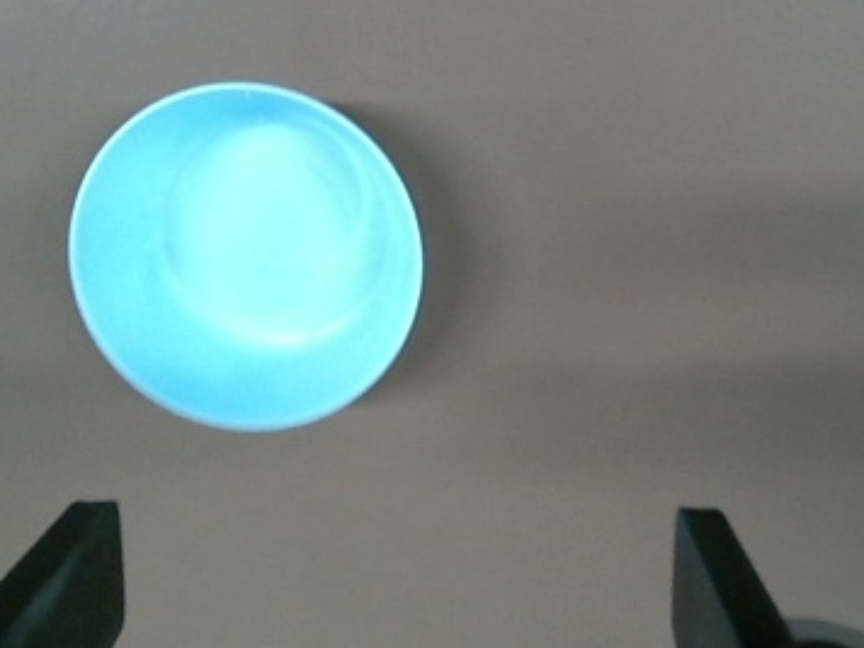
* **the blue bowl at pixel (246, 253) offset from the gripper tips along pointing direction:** 0.197 m.
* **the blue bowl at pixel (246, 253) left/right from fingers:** 0.072 m to the left.
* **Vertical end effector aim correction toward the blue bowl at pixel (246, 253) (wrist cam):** Up.
